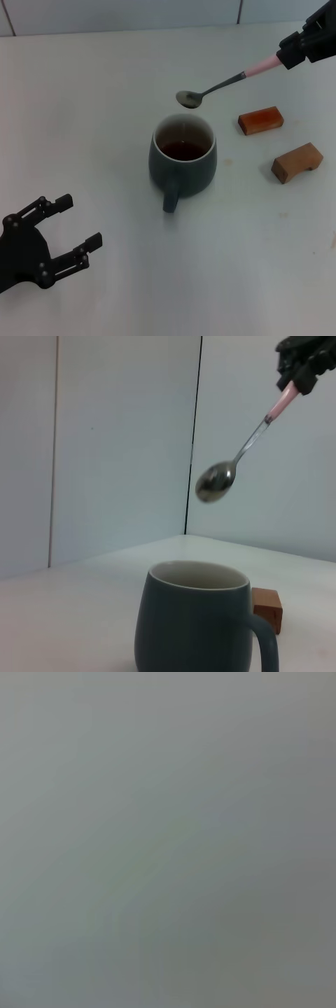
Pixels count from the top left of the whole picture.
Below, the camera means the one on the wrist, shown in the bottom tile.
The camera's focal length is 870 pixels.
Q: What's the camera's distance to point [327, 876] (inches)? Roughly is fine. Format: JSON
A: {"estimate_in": 22}
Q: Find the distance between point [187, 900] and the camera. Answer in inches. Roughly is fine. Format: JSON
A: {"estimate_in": 22}
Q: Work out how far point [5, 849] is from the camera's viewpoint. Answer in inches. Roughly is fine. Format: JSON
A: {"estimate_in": 24}
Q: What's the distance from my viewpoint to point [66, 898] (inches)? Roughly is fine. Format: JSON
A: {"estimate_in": 23}
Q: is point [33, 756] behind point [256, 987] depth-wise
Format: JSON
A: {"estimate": true}
